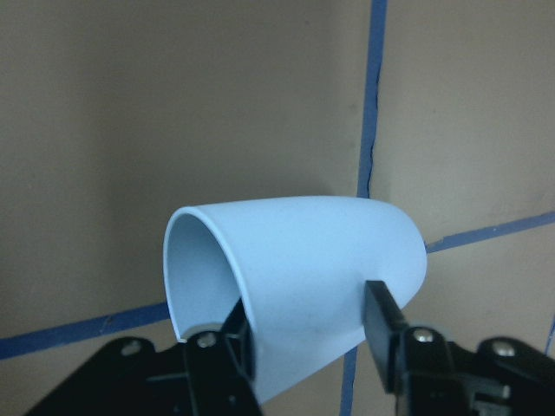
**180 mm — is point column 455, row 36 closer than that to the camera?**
Nope.

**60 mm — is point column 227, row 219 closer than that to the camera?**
Nope.

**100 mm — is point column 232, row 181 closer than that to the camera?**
Nope.

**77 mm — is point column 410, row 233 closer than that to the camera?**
Nope.

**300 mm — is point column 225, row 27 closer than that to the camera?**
Yep.

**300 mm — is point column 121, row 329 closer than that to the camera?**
Yep.

